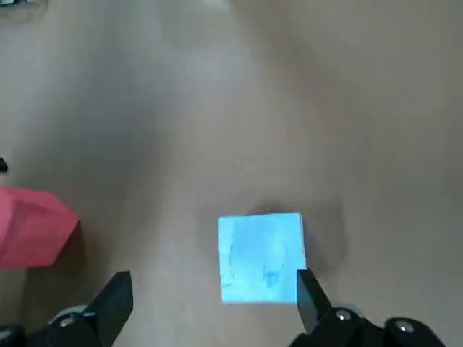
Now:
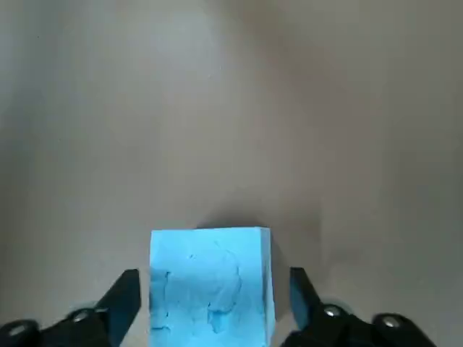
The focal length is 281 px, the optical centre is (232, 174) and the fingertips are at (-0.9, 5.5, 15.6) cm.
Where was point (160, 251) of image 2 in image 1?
[226, 231]
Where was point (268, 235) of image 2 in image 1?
[301, 218]
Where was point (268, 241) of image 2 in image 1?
[301, 223]
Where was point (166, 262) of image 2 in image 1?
[231, 238]
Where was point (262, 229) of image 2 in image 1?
[299, 212]
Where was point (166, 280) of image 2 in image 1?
[231, 251]
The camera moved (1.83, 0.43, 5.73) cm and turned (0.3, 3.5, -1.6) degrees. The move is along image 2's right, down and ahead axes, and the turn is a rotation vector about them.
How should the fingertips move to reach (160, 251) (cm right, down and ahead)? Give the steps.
Match in image 1: (226, 231)
Lens distortion: small
Corrected for the turn = (226, 231) rotated by (-0.3, -3.5, 1.6) degrees = (207, 232)
Shift in x = 207 - 160 = 47 px
Pixels from centre = 207 - 232 = -25 px
Depth = (focal length * move right - pixels from centre * move ahead) / shift = (281 * 1.83 - (-25) * 5.73) / 47 = (514.23 - (-143.25)) / 47 = 657.48 / 47 = 14.0 cm
Right of the camera = (x - centre x) * depth / focal length = (160 - 232) * 14.0 / 281 = -3.6 cm
Down from the camera = (y - centre y) * depth / focal length = (251 - 174) * 14.0 / 281 = 3.8 cm
From the fingertips = (right, down, depth) - fingertips = (-3.6, 3.8, 14.0) - (-0.9, 5.5, 15.6) = (-2.7, -1.7, -1.6) cm
Between the fingers? maybe
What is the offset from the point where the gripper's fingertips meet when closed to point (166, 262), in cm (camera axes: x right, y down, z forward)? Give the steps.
Match in image 1: (231, 238)
Lens distortion: small
Corrected for the turn = (231, 238) rotated by (-0.3, -3.5, 1.6) degrees = (212, 239)
Shift in x = 212 - 166 = 46 px
Pixels from centre = 212 - 232 = -20 px
Depth = (focal length * move right - pixels from centre * move ahead) / shift = (281 * 1.83 - (-20) * 5.73) / 46 = (514.23 - (-114.6)) / 46 = 628.83 / 46 = 13.7 cm
Right of the camera = (x - centre x) * depth / focal length = (166 - 232) * 13.7 / 281 = -3.2 cm
Down from the camera = (y - centre y) * depth / focal length = (262 - 174) * 13.7 / 281 = 4.3 cm
From the fingertips = (right, down, depth) - fingertips = (-3.2, 4.3, 13.7) - (-0.9, 5.5, 15.6) = (-2.3, -1.2, -1.9) cm
Between the fingers? maybe
